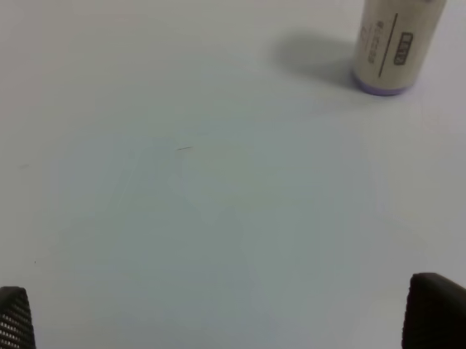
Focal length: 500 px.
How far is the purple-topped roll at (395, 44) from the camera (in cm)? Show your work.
Real span ~ 6.2 cm
Opposite edges: (357, 36), (428, 51)
Span in pixels = sqrt((428 - 357)**2 + (51 - 36)**2) = 73 px
Depth = focal length * real span / span in pixels = 500 * 6.2 / 73 = 42.5 cm
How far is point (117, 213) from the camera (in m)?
0.42
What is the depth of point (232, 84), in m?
0.50
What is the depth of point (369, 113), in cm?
47.5
